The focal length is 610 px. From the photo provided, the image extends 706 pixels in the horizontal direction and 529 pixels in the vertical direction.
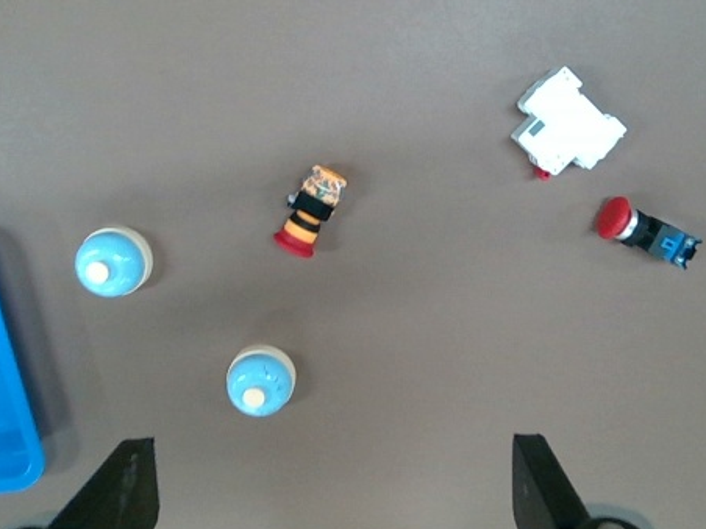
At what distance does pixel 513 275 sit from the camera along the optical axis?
0.54m

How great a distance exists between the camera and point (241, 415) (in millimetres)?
606

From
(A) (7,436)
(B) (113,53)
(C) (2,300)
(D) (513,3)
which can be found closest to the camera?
(D) (513,3)

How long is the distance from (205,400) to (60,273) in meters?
0.18

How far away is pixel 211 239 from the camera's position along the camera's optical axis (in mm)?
555

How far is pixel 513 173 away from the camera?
51.6 cm

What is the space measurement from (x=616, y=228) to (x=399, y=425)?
0.27 meters

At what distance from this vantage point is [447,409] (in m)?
0.59

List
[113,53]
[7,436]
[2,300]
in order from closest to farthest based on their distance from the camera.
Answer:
[113,53] → [2,300] → [7,436]

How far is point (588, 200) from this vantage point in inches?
20.40

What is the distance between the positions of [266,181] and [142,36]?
16.0 cm

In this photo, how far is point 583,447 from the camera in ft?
1.93

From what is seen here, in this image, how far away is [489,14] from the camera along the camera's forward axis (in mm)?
480

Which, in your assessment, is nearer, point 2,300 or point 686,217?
point 686,217

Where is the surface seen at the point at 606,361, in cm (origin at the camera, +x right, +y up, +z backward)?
(23.7, -9.0, -56.0)

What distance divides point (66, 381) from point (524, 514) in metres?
0.57

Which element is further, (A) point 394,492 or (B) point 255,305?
(A) point 394,492

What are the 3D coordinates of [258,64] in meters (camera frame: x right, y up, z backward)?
(-0.080, 0.170, -0.506)

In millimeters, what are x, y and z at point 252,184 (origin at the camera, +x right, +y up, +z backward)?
(-89, 71, -537)

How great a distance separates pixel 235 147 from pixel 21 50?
202mm

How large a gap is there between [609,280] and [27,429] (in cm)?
56.2

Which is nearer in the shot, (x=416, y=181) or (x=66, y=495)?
(x=416, y=181)

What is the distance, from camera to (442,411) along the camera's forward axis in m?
0.59
